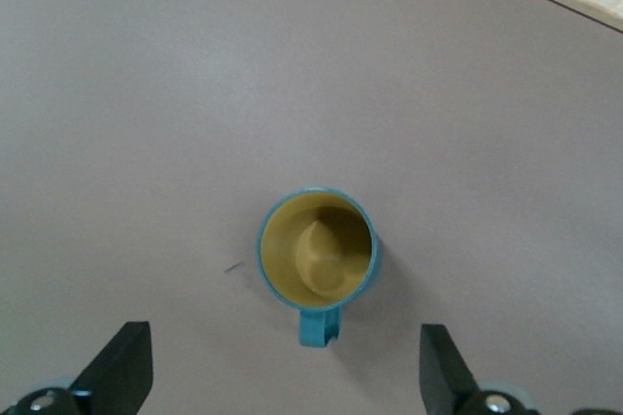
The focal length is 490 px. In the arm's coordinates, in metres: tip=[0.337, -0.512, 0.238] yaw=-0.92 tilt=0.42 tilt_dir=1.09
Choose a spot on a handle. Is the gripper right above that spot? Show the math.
Handle: at (319, 328)
Going straight down, the gripper lands at: (363, 331)
Error right in the image ≈ -0.021 m
Error up in the image ≈ 0.005 m
Image right, in the arm's axes = (cos(yaw), sin(yaw)) = (cos(-0.92), sin(-0.92)) = (0.606, -0.796)
Image up, in the arm's axes = (-sin(yaw), cos(yaw)) = (0.796, 0.606)
Move = error right * image right + error up * image up = -0.021 * (0.606, -0.796) + 0.005 * (0.796, 0.606) = (-0.009, 0.020) m
Goal = tip + move = (0.337, -0.512) + (-0.009, 0.020) = (0.328, -0.492) m
Length of the move = sqrt((-0.009)^2 + 0.020^2) = 0.022 m
Lined up (within 0.02 m)? 0.022 >= 0.02, so no
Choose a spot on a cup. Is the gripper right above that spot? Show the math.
Cup: at (319, 243)
Going straight down, the gripper lands at: (363, 331)
Error right in the image ≈ -0.036 m
Error up in the image ≈ 0.074 m
Image right, in the arm's axes = (cos(yaw), sin(yaw)) = (cos(-0.92), sin(-0.92)) = (0.606, -0.796)
Image up, in the arm's axes = (-sin(yaw), cos(yaw)) = (0.796, 0.606)
Move = error right * image right + error up * image up = -0.036 * (0.606, -0.796) + 0.074 * (0.796, 0.606) = (0.037, 0.073) m
Goal = tip + move = (0.337, -0.512) + (0.037, 0.073) = (0.374, -0.439) m
Length of the move = sqrt(0.037^2 + 0.073^2) = 0.082 m
Lined up (within 0.02 m)? 0.082 >= 0.02, so no
